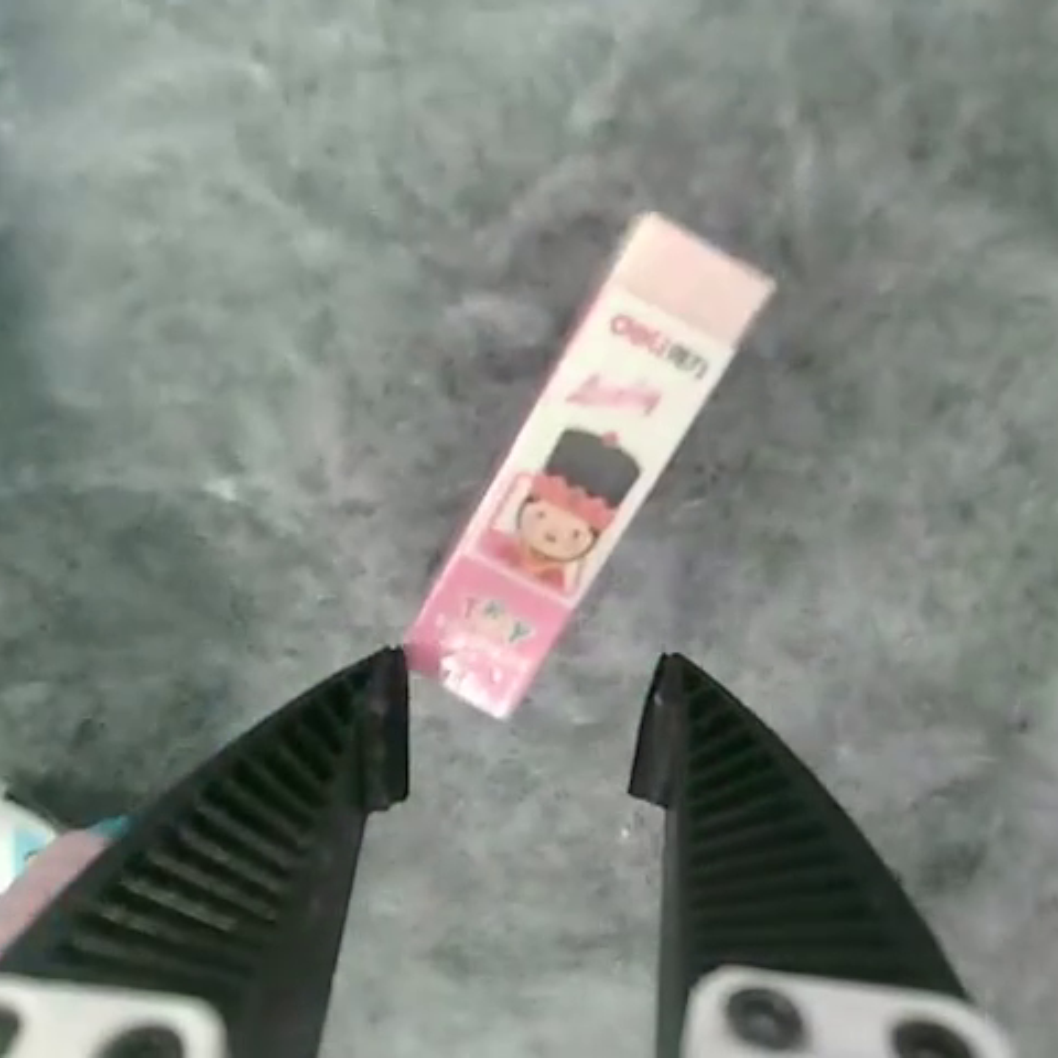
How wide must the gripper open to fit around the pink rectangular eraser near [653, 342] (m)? My estimate is 0.016 meters.
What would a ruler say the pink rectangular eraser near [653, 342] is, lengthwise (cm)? It's 5.8 centimeters long.
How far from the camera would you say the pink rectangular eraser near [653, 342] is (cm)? The pink rectangular eraser near [653, 342] sits about 10.5 centimeters away.
